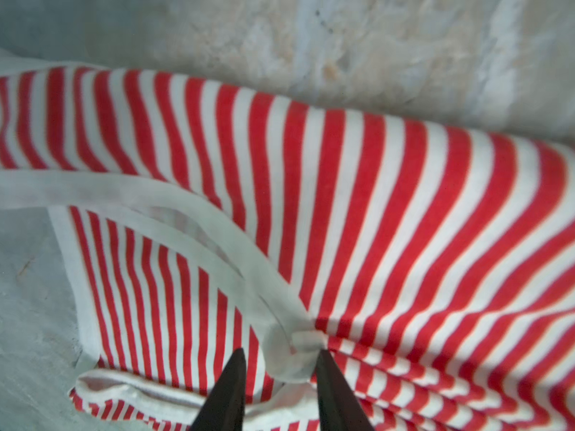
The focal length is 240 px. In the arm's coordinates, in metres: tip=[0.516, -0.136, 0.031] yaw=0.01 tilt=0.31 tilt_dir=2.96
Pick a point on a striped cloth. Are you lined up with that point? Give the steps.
Striped cloth: pixel (443, 241)
Going straight down, the gripper lands at: (279, 344)
Error right in the picture ≈ 0.049 m
Error up in the picture ≈ 0.052 m
Picture right, in the arm's axes = (cos(yaw), sin(yaw)) = (cos(0.01), sin(0.01)) = (1.000, 0.010)
Picture up, in the arm's axes = (-sin(yaw), cos(yaw)) = (-0.010, 1.000)
Move = error right × picture right + error up × picture up = 0.049 × (1.000, 0.010) + 0.052 × (-0.010, 1.000) = (0.048, 0.052) m
New position = tip + move = (0.516, -0.136) + (0.048, 0.052) = (0.564, -0.084) m
Distance to move = √(0.048² + 0.052²) = 0.071 m
Lined up (within 0.02 m)? 0.071 ≥ 0.02, so no
